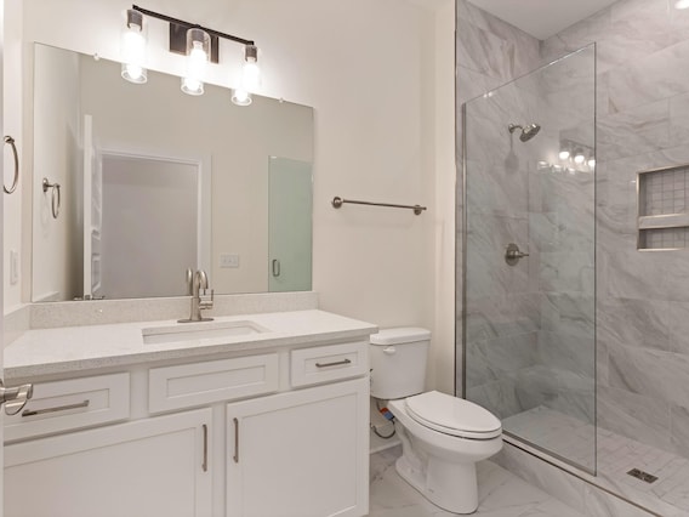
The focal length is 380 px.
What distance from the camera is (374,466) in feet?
6.73

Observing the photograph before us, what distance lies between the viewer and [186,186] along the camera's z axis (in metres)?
1.67

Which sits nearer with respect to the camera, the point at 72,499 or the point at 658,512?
the point at 72,499

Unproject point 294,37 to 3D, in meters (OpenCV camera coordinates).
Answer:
(-0.26, -1.12, 1.93)

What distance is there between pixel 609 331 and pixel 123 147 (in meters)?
2.80

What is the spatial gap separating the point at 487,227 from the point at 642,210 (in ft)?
2.91

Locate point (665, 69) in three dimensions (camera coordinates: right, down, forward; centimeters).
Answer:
(177, -104, 216)

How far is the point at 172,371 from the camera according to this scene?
3.70 ft

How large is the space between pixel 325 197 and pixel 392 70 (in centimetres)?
90

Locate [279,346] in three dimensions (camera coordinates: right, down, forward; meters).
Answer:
(-0.22, 0.30, 1.31)

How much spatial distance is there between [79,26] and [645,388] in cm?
328

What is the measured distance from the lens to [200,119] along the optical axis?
1690 mm

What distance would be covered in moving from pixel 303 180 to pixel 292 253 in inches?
14.8

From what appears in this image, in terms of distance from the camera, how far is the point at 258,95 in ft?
6.00

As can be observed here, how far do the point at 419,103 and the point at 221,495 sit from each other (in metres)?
2.25

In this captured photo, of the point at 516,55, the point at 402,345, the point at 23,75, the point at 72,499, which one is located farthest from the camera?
the point at 516,55

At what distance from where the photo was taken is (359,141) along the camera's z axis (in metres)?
2.14

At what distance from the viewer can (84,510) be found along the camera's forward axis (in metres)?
1.01

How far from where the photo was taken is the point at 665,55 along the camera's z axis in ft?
7.06

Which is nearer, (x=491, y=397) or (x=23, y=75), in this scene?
(x=23, y=75)

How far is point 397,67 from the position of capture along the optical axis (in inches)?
90.0

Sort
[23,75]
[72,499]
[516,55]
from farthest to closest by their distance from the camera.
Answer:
[516,55]
[23,75]
[72,499]

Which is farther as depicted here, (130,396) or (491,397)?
(491,397)
